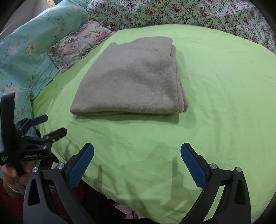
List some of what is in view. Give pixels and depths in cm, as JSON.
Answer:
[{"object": "fuzzy grey knit garment", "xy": [132, 82], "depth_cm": 18.7}]

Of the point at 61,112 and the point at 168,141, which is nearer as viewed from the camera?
the point at 168,141

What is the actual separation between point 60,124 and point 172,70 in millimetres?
299

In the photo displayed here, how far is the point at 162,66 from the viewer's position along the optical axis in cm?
17.3

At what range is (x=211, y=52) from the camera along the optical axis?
230 mm

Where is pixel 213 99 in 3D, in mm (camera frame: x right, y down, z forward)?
(136, -25, 153)

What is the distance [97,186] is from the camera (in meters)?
0.133

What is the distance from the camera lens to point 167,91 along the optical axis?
0.160 metres

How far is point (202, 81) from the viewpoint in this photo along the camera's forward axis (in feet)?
0.602

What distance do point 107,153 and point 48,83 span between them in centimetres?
58.9

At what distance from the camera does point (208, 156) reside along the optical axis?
0.359 ft

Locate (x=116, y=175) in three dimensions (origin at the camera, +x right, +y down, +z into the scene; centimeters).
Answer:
(-3.0, 9.0, 13.3)

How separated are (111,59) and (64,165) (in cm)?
23.4

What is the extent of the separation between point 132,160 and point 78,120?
160 mm

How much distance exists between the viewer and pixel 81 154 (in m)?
0.082

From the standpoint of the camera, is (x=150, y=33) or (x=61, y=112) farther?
(x=150, y=33)

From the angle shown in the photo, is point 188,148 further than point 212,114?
No

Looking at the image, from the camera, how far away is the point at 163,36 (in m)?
0.346
